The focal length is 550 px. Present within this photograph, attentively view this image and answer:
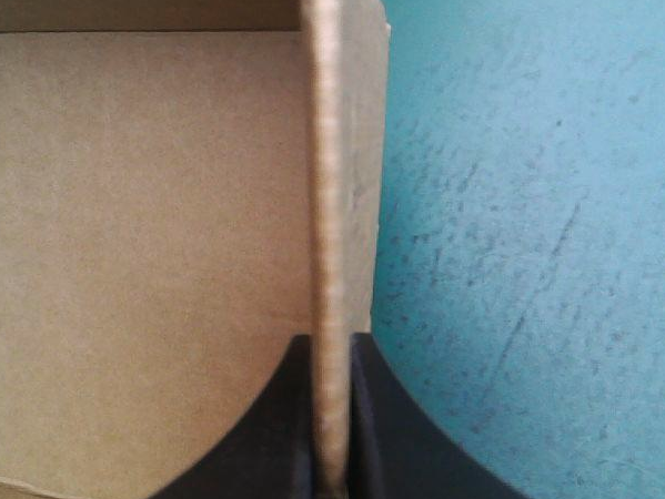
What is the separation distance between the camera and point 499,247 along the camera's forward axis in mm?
243

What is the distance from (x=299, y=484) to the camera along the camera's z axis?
2.67 inches

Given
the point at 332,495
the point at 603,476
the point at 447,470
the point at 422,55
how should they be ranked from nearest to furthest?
1. the point at 447,470
2. the point at 332,495
3. the point at 603,476
4. the point at 422,55

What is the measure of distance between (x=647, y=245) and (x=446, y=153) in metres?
0.091

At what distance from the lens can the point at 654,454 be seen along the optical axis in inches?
8.73

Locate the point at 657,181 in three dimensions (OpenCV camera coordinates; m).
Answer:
(0.137, -0.029, 0.235)

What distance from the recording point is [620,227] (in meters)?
0.235

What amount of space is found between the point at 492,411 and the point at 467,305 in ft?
0.147

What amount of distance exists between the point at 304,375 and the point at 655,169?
0.205 meters

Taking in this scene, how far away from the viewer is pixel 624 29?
246mm

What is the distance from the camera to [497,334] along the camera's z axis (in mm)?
238

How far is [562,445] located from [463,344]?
0.177 ft

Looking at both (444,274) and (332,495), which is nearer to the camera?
(332,495)

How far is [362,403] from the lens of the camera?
0.090 meters

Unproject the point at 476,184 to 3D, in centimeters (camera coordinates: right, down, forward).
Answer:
(6.5, -2.9, 24.8)

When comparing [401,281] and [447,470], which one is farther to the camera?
[401,281]

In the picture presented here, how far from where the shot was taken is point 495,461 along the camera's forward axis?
0.232 meters

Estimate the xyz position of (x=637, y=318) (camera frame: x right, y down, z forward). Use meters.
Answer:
(0.125, 0.028, 0.230)

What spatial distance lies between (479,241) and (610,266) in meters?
0.053

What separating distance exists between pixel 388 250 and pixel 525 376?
0.078 m

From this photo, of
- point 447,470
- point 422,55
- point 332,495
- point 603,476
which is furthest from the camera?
point 422,55

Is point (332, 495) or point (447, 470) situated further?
point (332, 495)

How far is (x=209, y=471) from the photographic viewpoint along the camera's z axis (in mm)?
71
